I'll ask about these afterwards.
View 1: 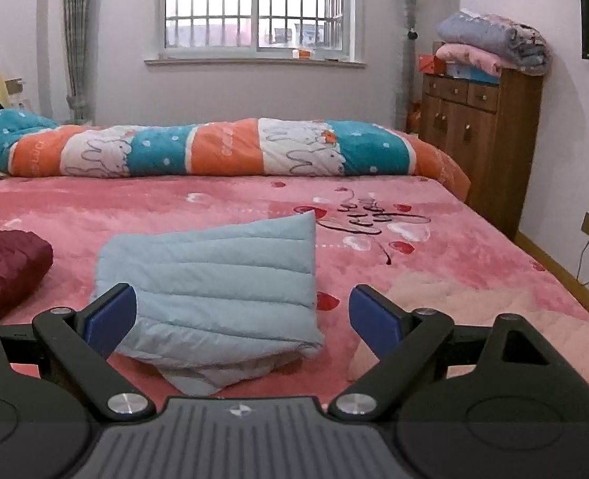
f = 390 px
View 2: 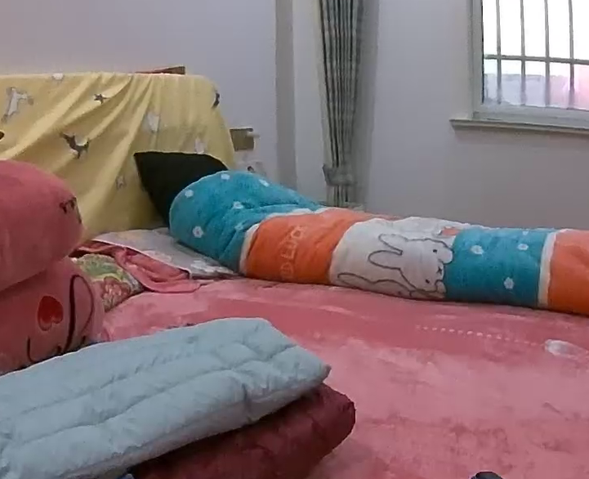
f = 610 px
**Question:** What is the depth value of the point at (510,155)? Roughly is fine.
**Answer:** 2.4 m

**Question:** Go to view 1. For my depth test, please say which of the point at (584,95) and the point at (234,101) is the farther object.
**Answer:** the point at (234,101)

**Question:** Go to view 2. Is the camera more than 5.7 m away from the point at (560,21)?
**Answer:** no

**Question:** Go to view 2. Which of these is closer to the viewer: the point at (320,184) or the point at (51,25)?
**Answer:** the point at (51,25)

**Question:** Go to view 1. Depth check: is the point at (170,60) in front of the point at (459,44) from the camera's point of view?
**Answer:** no

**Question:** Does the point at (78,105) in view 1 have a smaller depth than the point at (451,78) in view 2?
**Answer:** yes

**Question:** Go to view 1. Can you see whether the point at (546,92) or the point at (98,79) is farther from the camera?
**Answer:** the point at (98,79)

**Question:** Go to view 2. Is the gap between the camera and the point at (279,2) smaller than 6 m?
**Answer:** yes

